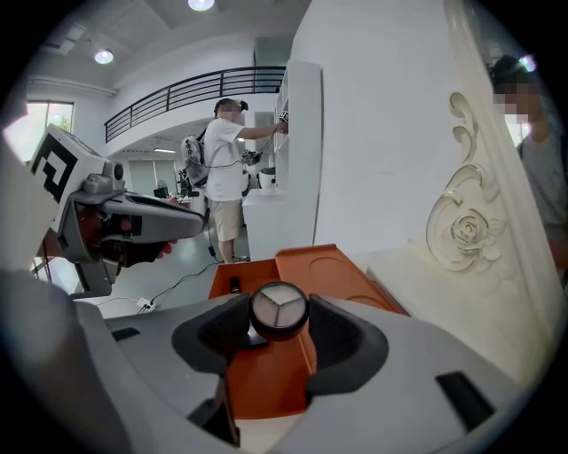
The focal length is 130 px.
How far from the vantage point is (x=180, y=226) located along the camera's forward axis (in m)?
0.119

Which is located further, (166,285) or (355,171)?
(166,285)

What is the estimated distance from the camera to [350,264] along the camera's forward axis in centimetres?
23.1

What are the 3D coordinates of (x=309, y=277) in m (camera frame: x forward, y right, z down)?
(0.211, 0.048, 0.079)

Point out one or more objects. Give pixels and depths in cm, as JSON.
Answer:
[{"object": "makeup", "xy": [279, 310], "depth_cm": 9.5}]

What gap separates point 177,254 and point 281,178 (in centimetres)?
180.6

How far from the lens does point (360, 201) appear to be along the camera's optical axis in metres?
0.520

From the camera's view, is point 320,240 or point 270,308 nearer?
point 270,308

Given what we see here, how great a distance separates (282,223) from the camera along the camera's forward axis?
3.606ft

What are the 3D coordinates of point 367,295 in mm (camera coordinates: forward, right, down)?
(164, 128, 96)

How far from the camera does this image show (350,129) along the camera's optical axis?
0.517 meters

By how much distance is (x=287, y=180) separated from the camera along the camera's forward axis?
59.93 inches

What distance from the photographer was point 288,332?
0.084 metres

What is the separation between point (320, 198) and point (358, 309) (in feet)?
3.355

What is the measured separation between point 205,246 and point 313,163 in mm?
1872

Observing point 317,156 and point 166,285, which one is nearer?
point 317,156

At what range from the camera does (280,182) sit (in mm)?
1527

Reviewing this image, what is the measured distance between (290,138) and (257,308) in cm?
102.5
